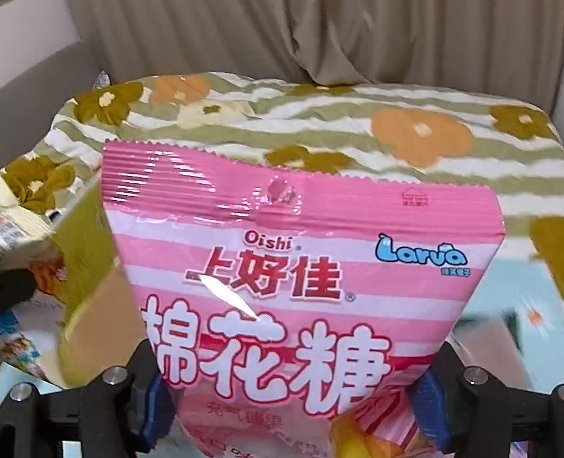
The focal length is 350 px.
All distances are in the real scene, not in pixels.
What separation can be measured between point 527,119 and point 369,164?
60.8 centimetres

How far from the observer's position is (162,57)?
4.598 ft

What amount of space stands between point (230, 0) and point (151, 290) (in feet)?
4.731

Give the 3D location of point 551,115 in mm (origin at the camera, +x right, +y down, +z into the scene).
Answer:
(1087, -453, 1023)

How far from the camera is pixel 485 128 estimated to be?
2.798 feet

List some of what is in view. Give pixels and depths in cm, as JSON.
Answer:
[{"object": "pink Oishi marshmallow bag", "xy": [292, 285], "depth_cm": 8.2}]

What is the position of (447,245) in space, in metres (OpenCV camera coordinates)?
(0.043, 0.004, 0.082)

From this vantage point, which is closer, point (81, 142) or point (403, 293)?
point (403, 293)

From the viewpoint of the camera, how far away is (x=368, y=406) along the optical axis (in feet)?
0.296

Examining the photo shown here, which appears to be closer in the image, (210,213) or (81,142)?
(210,213)

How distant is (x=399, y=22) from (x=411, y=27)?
0.209 feet

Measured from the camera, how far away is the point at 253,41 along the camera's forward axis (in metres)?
1.295

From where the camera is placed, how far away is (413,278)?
0.082 meters

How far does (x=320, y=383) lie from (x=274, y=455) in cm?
3.9

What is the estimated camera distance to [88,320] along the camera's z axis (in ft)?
1.339

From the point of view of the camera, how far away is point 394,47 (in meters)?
1.131

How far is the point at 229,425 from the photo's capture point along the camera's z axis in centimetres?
8.9

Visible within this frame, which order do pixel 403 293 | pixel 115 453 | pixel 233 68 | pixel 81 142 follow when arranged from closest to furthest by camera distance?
pixel 115 453
pixel 403 293
pixel 81 142
pixel 233 68
